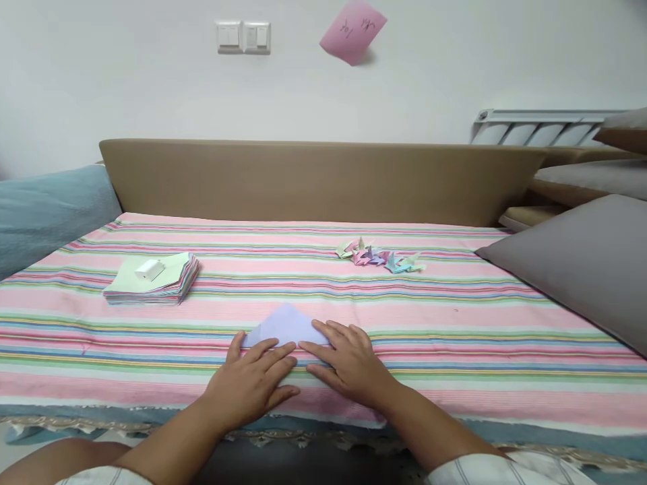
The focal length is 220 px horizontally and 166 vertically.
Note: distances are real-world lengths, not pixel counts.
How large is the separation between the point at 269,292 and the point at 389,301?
0.811 ft

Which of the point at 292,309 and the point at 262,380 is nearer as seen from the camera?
the point at 262,380

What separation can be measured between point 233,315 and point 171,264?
0.691 ft

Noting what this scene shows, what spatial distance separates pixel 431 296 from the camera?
51.6 centimetres

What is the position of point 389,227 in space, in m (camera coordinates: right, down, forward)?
(0.252, -0.082, 0.950)

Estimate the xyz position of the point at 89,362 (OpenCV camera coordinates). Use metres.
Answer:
(-0.353, 0.244, 0.258)

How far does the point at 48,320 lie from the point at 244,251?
1.396 ft

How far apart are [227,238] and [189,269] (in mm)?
247

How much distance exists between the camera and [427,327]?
431mm

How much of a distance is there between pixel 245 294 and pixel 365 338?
0.817 ft

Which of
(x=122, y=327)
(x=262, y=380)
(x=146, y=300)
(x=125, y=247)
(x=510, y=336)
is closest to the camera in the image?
(x=262, y=380)

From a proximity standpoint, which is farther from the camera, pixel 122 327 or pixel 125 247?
pixel 125 247

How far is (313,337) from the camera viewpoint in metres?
0.37

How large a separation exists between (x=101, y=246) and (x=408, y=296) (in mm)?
837

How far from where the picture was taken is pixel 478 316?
47.8 cm

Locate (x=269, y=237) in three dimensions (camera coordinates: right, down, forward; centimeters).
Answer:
(-18.2, -2.4, 70.1)

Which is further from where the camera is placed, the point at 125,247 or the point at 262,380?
the point at 125,247

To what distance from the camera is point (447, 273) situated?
631 millimetres

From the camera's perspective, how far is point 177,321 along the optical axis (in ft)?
1.12

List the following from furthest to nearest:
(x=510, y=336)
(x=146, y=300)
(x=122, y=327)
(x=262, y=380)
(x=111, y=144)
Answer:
1. (x=111, y=144)
2. (x=510, y=336)
3. (x=146, y=300)
4. (x=122, y=327)
5. (x=262, y=380)

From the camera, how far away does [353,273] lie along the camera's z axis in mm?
581

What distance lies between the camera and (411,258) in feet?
1.95

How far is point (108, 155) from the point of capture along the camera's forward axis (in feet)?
2.04
